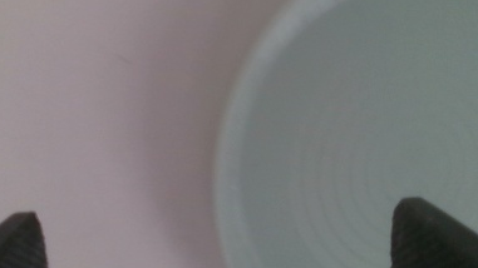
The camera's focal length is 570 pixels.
tool tip to the mint green bowl at (420, 117) along axis (millimetres) = 117
the mint green bowl at (420, 117) L-R distance from jaws (millimetres) = right: 85
